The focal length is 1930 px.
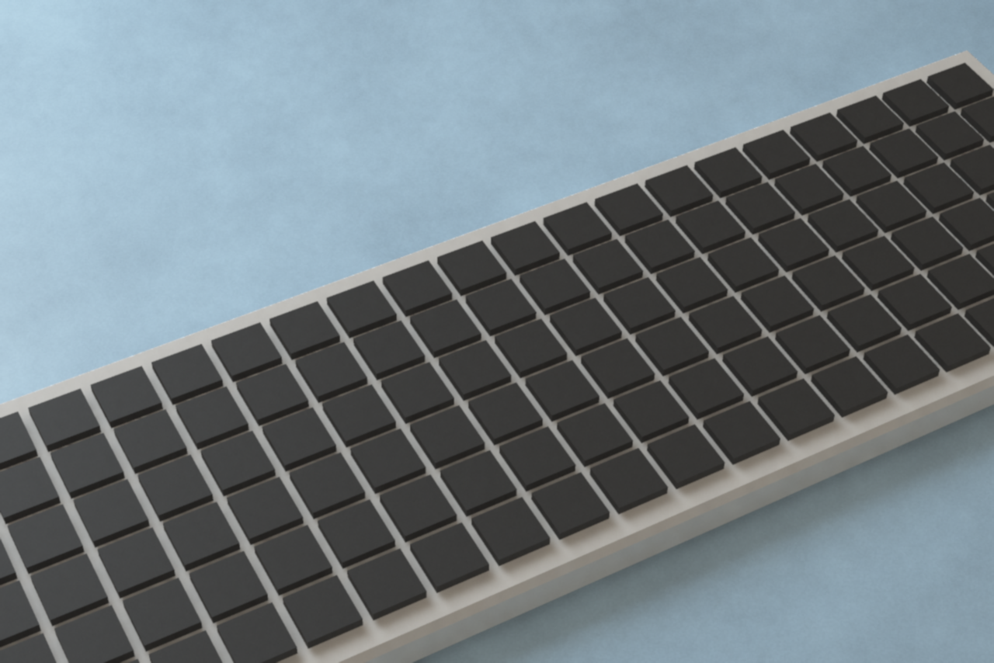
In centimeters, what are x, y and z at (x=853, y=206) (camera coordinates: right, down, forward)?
(11.5, -4.0, 62.0)

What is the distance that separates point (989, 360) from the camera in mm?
580

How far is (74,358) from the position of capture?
594 mm

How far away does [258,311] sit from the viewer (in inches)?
23.20

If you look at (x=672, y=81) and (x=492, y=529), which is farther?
(x=672, y=81)

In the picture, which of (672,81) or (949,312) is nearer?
(949,312)

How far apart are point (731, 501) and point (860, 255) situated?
0.105 metres

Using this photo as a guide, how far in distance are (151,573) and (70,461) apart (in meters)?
0.047

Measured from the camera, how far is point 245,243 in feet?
2.064

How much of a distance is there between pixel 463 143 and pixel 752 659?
22.3 cm

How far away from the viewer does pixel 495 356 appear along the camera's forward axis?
57.4 centimetres

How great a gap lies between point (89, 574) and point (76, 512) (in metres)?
0.024

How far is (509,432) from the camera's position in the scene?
554 mm

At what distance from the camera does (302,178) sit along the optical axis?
0.650m

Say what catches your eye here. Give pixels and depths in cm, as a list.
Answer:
- keyboard [516,400]: 56.3 cm

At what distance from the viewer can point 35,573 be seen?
522 millimetres

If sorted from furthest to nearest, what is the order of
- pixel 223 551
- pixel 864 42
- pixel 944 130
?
pixel 864 42 > pixel 944 130 > pixel 223 551

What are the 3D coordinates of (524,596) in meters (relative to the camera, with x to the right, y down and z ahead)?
(0.007, 0.072, 0.525)
